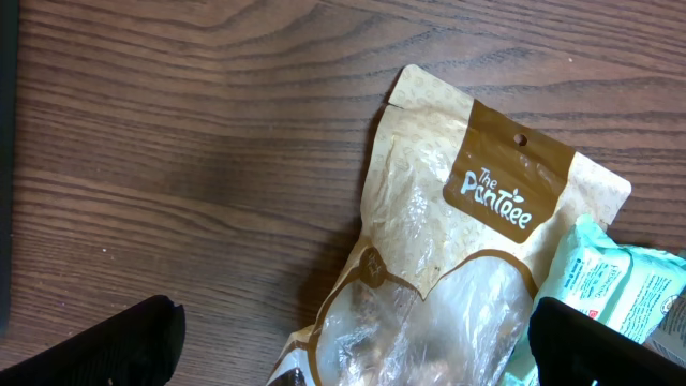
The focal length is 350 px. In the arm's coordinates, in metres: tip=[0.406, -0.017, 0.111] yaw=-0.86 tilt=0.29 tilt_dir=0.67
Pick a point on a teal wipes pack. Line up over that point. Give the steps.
Teal wipes pack: at (620, 282)
Where the gripper would land: (341, 217)
Offset right in the picture ≈ 0.147 m
Offset up in the picture ≈ -0.026 m
Picture right, in the arm's axes = (cos(yaw), sin(yaw)) = (cos(-0.86), sin(-0.86)) = (0.652, -0.758)
Picture up, in the arm's axes = (-sin(yaw), cos(yaw)) = (0.758, 0.652)
Move = offset right · picture right + offset up · picture up = 0.147 · (0.652, -0.758) + (-0.026) · (0.758, 0.652) = (0.076, -0.128) m
New position = tip + move = (0.406, -0.017) + (0.076, -0.128) = (0.482, -0.145) m
Length of the move = √(0.076² + (-0.128)²) = 0.149 m
Lined up to begin with (within 0.02 m)? 0.149 ≥ 0.02, so no
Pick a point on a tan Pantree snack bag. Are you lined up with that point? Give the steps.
Tan Pantree snack bag: at (479, 189)
Where the gripper would land: (341, 217)
Offset right in the picture ≈ 0.072 m
Offset up in the picture ≈ 0.022 m
Picture right, in the arm's axes = (cos(yaw), sin(yaw)) = (cos(-0.86), sin(-0.86)) = (0.652, -0.758)
Picture up, in the arm's axes = (-sin(yaw), cos(yaw)) = (0.758, 0.652)
Move = offset right · picture right + offset up · picture up = 0.072 · (0.652, -0.758) + 0.022 · (0.758, 0.652) = (0.064, -0.040) m
New position = tip + move = (0.406, -0.017) + (0.064, -0.040) = (0.470, -0.057) m
Length of the move = √(0.064² + (-0.040)²) = 0.075 m
Lined up (within 0.02 m)? 0.075 ≥ 0.02, so no
